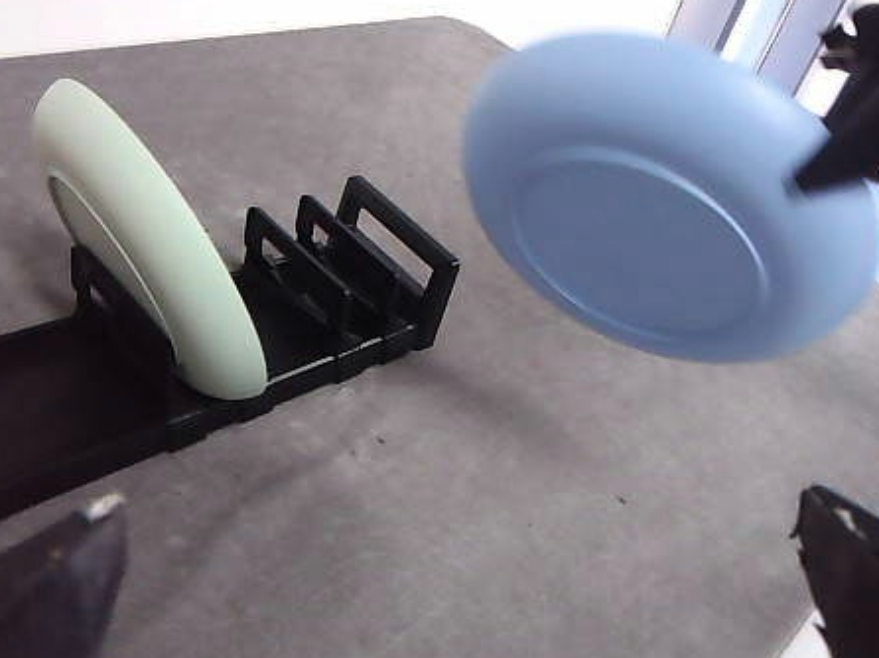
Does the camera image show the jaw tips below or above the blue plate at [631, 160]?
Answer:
The jaw tips appear below the blue plate at [631, 160] in the camera image.
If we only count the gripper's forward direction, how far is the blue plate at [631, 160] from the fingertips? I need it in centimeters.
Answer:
That'd be 24.7 centimeters.
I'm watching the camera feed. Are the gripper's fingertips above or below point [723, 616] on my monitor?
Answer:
In the shot, the gripper's fingertips are above point [723, 616].
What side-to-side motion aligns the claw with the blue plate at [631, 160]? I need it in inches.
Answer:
Maybe 2.6 inches right.
